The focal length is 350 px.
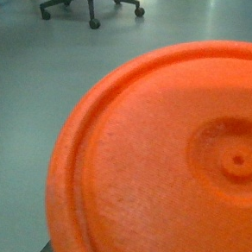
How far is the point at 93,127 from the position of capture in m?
0.077

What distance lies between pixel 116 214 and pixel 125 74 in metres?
0.030

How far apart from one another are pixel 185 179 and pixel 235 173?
10 millimetres

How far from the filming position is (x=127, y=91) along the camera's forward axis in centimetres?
7.9

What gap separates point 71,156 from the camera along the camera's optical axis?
76 mm

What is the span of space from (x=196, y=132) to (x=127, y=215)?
23 millimetres

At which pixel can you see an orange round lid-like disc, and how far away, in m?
[243, 179], 0.070 m

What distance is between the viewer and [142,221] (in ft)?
0.226

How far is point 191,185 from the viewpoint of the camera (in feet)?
0.232

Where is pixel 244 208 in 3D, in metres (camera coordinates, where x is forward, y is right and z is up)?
(0.068, 0.024, -0.017)

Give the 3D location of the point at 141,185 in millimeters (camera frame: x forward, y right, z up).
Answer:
(72, 3, -12)

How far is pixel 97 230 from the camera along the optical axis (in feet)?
0.227

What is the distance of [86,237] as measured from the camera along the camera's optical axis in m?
0.069

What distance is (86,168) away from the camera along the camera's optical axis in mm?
75
